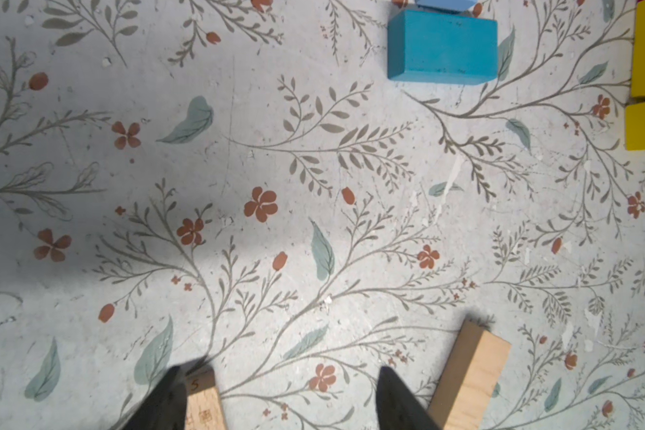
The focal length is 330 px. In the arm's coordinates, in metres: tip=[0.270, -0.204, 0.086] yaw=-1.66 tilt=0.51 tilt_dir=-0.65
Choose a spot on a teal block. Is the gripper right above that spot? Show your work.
Teal block: at (440, 47)
Where the gripper would land: (239, 302)
Gap right in the image: about 0.103 m
Gap up in the image: about 0.119 m
Image right, in the arm's axes = (cos(yaw), sin(yaw)) = (cos(-1.66), sin(-1.66)) = (-0.089, -0.996)
Image up, in the arm's axes = (-sin(yaw), cos(yaw)) = (0.996, -0.089)
Move = gap right * image right + gap up * image up = 0.103 * (-0.089, -0.996) + 0.119 * (0.996, -0.089) = (0.109, -0.113) m
Target = tip + move = (0.270, -0.204) + (0.109, -0.113) = (0.379, -0.317) m
Distance to move = sqrt(0.109^2 + (-0.113)^2) = 0.157 m
Lined up (within 0.02 m)? 0.157 >= 0.02, so no
